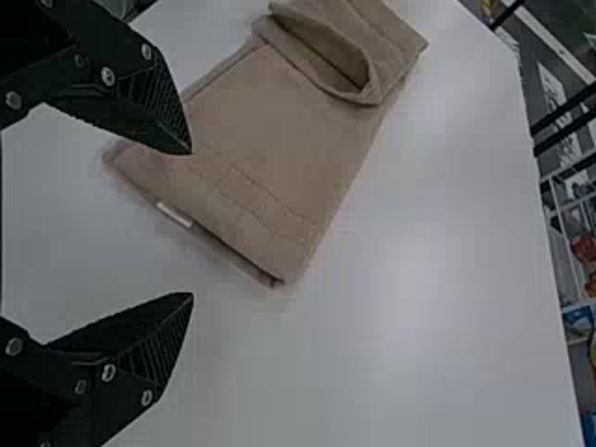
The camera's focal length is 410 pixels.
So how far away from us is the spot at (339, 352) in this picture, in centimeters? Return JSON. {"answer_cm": 31.9}
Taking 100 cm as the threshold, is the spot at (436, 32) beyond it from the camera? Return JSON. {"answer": false}
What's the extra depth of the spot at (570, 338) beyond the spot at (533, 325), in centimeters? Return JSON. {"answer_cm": 111.9}
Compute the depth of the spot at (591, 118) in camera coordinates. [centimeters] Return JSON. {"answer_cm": 210.7}
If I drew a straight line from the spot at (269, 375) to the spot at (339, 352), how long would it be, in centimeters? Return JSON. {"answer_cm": 6.4}
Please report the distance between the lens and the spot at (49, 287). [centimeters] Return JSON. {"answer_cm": 24.9}
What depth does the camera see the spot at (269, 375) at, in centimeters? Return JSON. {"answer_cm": 28.4}
